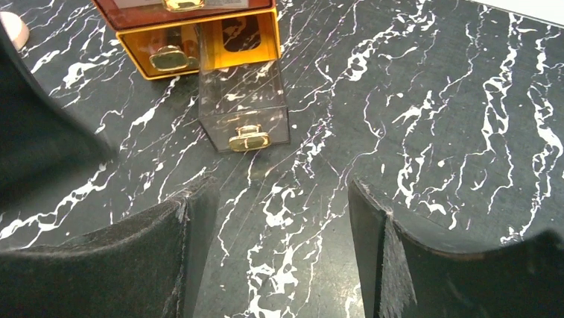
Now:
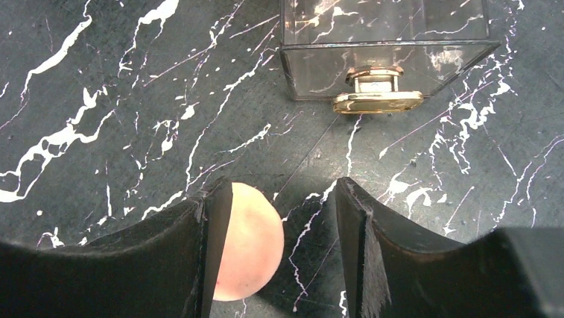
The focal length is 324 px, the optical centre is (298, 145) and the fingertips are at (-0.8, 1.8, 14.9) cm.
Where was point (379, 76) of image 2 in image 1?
[249, 129]
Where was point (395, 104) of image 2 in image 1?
[258, 139]
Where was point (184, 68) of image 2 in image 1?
[157, 144]
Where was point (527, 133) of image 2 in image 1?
[342, 153]
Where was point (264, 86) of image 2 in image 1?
[202, 148]
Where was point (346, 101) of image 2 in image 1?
[234, 141]
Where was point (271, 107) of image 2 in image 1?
[206, 158]
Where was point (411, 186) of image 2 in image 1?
[283, 188]
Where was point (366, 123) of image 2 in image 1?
[257, 160]
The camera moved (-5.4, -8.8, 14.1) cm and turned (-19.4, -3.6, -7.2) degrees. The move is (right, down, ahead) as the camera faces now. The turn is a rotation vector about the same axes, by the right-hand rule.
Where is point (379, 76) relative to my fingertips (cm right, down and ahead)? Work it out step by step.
Match in image 1: (249, 129)
Lens distortion: small
With the camera's turn undone = (249, 129) rotated by (19.4, 3.6, 7.2) degrees = (277, 8)
Shift in x = 277 - 379 = -102 px
Pixels from centre = 277 - 298 = -21 px
Depth = (focal length * move right - pixels from centre * move ahead) / shift = (324 * (-5.4) - (-21) * 14.1) / (-102) = (-1749.6 - (-296.1)) / (-102) = -1453.5 / (-102) = 14.2 cm
Right of the camera = (x - centre x) * depth / focal length = (379 - 298) * 14.2 / 324 = 3.6 cm
Down from the camera = (y - centre y) * depth / focal length = (76 - 145) * 14.2 / 324 = -3.0 cm
Offset = (right, down, depth) - fingertips = (3.6, -3.0, 14.2) - (-0.8, 1.8, 14.9) = (4.4, -4.8, -0.7) cm
Between the fingers? no
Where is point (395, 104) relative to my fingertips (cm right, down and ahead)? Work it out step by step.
Match in image 1: (258, 139)
Lens distortion: small
With the camera's turn undone = (258, 139) rotated by (19.4, 3.6, 7.2) degrees = (285, 21)
Shift in x = 285 - 395 = -110 px
Pixels from centre = 285 - 298 = -13 px
Depth = (focal length * move right - pixels from centre * move ahead) / shift = (324 * (-5.4) - (-13) * 14.1) / (-110) = (-1749.6 - (-183.3)) / (-110) = -1566.3 / (-110) = 14.2 cm
Right of the camera = (x - centre x) * depth / focal length = (395 - 298) * 14.2 / 324 = 4.3 cm
Down from the camera = (y - centre y) * depth / focal length = (104 - 145) * 14.2 / 324 = -1.8 cm
Offset = (right, down, depth) - fingertips = (4.3, -1.8, 14.2) - (-0.8, 1.8, 14.9) = (5.1, -3.6, -0.7) cm
Between the fingers? no
